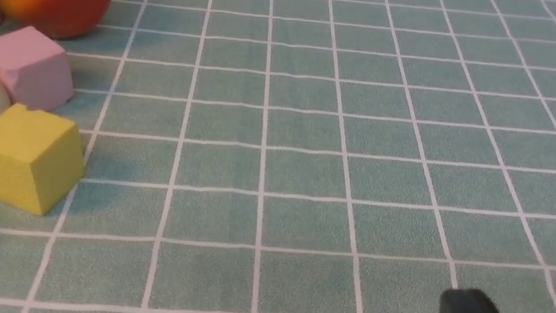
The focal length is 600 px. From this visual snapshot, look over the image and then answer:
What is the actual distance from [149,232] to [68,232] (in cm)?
4.0

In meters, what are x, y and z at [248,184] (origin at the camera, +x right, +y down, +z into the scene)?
(-0.017, 0.016, 0.344)

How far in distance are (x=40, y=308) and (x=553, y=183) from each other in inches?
11.67

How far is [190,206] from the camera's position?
1.074ft

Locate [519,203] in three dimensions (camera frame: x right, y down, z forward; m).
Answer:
(0.142, 0.028, 0.352)

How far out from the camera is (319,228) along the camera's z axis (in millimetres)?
323

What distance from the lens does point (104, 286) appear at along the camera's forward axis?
28.3 cm

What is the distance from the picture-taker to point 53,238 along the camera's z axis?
303mm

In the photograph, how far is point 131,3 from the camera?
0.491 metres

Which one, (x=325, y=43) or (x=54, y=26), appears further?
(x=325, y=43)

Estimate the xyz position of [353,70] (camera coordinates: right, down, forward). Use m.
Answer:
(0.056, -0.063, 0.448)

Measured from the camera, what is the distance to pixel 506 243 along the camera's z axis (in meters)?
0.326

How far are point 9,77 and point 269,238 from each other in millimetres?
172

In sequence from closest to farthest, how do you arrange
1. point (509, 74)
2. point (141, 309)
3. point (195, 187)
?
point (141, 309)
point (195, 187)
point (509, 74)

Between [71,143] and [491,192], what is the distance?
239 mm

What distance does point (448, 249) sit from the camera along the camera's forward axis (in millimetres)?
319

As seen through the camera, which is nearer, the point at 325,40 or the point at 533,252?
the point at 533,252

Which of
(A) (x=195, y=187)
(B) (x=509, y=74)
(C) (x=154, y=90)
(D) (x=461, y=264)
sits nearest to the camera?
(D) (x=461, y=264)

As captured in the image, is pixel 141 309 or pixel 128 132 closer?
pixel 141 309

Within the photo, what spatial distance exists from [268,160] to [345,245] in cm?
7.7

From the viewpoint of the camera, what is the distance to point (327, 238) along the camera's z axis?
12.49 inches

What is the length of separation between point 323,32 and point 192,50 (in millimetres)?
109

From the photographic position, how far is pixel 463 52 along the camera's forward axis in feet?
1.586
